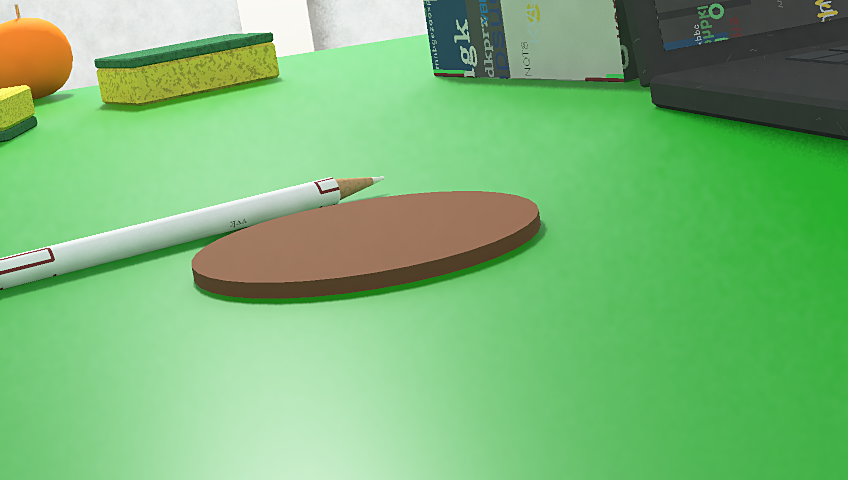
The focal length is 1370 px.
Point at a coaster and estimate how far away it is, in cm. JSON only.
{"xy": [366, 244], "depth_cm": 35.3}
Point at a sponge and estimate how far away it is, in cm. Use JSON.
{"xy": [186, 68], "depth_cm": 85.3}
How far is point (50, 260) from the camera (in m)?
0.386
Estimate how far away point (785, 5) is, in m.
0.545
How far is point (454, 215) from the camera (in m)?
0.372
